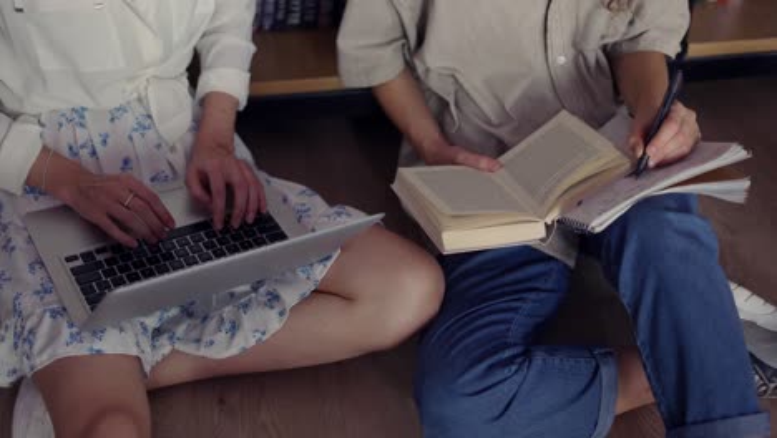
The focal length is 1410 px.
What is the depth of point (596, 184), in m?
1.661
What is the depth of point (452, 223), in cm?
160.8
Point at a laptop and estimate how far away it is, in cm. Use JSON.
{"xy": [173, 259], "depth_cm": 159.5}
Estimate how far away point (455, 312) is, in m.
1.747
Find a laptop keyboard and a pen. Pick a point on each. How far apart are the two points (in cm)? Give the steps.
Laptop keyboard: pixel (166, 254), depth ≈ 159.9 cm
Pen: pixel (659, 120), depth ≈ 165.6 cm
Gap in the image plane ≈ 59.1 cm
Depth gap = 165.6 - 159.9 = 5.7 cm
Straight-line distance = √(gap in the image plane² + depth gap²) = √(59.1² + 5.7²) = 59.4 cm
